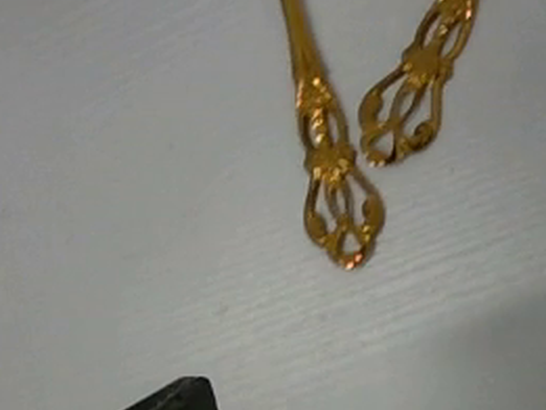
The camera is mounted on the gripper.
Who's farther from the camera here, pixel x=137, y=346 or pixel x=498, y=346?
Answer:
Pixel x=137, y=346 is the more distant one.
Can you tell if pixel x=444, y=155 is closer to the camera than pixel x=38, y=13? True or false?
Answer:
true
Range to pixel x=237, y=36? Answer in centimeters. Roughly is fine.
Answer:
Roughly 28 centimetres from the viewpoint.
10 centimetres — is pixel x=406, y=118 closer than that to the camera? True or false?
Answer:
false
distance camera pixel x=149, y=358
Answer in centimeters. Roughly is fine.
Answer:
Looks like 28 centimetres.
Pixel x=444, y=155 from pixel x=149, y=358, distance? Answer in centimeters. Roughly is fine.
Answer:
It's about 12 centimetres.
